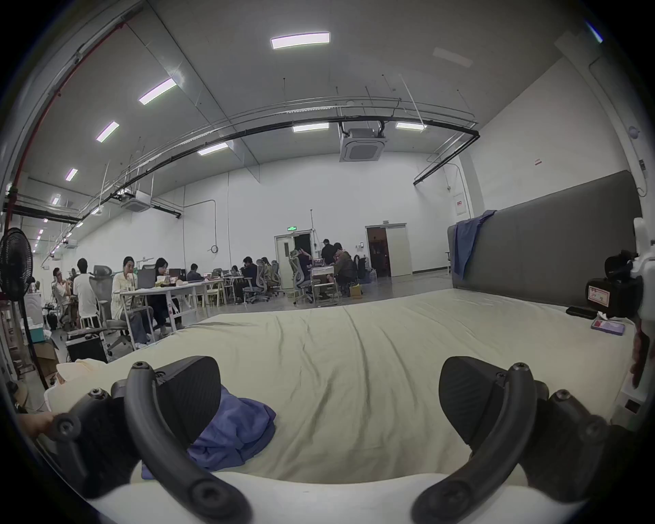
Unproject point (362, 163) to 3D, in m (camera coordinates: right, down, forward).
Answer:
(1.431, -4.061, 7.260)

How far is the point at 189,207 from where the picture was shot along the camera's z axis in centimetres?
718.8

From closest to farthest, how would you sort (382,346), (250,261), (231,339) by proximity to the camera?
(382,346) < (231,339) < (250,261)

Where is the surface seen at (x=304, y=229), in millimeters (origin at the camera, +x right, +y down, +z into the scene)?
(-874, -1258, 7243)

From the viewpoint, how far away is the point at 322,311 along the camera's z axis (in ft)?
4.14

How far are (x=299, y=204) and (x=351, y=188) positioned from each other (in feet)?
7.05

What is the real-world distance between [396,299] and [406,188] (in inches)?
288.47

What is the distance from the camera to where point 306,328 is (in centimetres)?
92.5

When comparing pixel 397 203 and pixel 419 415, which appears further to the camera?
pixel 397 203

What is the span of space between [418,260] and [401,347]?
7478 mm

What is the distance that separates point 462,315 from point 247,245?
753.7 cm

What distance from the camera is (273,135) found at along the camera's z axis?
5.53 m

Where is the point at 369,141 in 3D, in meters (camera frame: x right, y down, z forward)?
(0.893, -2.609, 3.590)

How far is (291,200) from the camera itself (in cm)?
725.0

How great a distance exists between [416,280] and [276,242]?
204.57 inches

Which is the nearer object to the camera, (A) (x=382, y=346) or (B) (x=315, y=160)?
(A) (x=382, y=346)

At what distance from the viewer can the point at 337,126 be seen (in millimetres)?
5457

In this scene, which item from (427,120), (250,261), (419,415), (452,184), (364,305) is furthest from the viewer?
(452,184)

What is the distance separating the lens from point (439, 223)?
7249mm

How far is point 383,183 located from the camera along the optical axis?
285.74 inches

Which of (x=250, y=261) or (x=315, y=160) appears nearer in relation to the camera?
(x=250, y=261)

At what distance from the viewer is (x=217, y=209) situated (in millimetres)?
7207

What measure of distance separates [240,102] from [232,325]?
5.43 m
